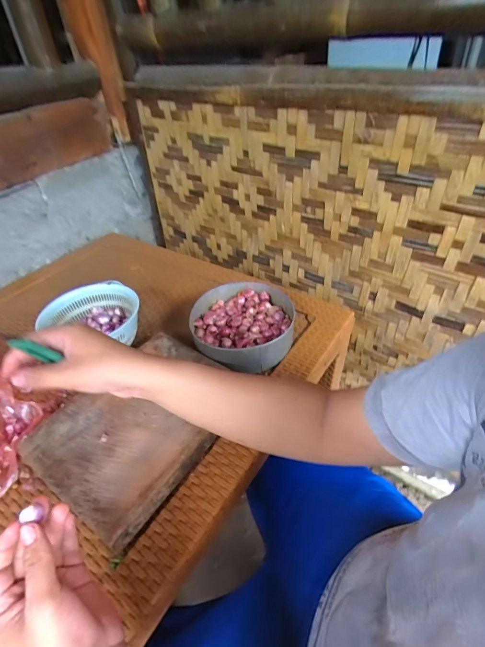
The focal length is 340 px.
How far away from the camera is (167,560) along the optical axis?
404 mm

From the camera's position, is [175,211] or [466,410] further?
[175,211]

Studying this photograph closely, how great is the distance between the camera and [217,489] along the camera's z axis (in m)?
0.463

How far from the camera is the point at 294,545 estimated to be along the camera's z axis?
0.509 meters

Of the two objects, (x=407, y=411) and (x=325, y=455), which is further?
(x=325, y=455)

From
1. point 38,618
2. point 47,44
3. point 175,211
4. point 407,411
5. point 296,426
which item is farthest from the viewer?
point 175,211

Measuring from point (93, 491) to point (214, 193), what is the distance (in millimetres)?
774

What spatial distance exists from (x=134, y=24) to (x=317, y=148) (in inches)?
22.44

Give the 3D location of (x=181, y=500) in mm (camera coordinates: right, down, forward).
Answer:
(-81, 234, 454)

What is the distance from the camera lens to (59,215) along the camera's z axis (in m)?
0.999

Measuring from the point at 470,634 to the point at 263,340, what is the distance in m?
0.466

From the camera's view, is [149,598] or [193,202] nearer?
[149,598]

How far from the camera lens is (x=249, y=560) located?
1.033 metres

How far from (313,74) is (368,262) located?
1.286ft

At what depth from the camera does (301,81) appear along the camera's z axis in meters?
0.672

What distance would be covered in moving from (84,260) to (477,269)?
3.092 feet

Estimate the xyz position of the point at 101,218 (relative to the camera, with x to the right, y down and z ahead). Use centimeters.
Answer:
(-45.4, -33.9, 110.9)

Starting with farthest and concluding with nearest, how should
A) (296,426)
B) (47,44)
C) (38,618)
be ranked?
(47,44) > (296,426) > (38,618)

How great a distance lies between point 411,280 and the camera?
0.749 meters

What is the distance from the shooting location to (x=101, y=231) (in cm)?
112.1

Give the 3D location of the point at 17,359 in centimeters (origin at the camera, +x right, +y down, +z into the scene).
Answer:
(-23.7, 3.8, 36.4)

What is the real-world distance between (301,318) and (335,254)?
20.9cm

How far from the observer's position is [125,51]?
908 mm
